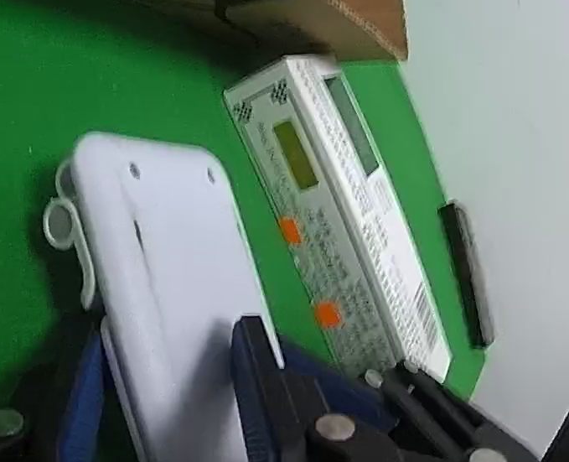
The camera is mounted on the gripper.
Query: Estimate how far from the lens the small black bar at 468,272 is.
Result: Approx. 554 mm
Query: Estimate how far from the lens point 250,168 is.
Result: Approx. 220 mm
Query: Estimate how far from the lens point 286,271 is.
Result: Approx. 220 mm
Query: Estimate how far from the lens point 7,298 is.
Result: Approx. 108 mm
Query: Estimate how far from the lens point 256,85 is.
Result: Approx. 208 mm
